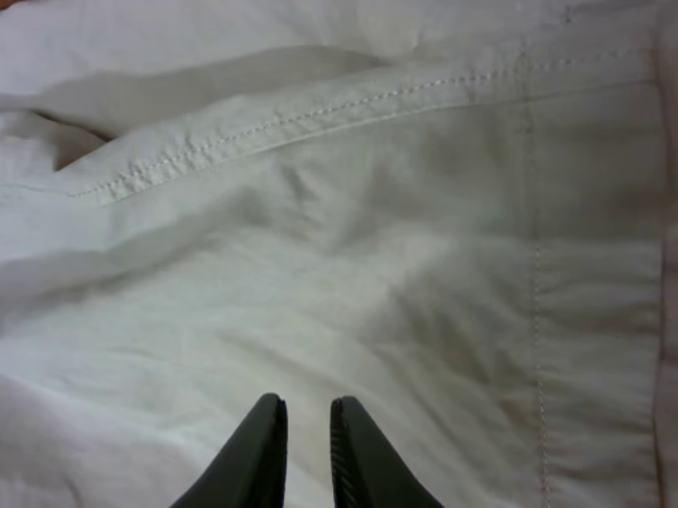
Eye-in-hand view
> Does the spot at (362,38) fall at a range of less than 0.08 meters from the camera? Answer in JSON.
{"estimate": false}
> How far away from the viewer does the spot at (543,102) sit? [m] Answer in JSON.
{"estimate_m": 0.128}
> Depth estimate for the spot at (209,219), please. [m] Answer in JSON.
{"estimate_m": 0.177}
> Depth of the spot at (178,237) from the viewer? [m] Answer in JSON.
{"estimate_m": 0.185}
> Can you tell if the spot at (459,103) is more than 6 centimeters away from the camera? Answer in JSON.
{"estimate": true}
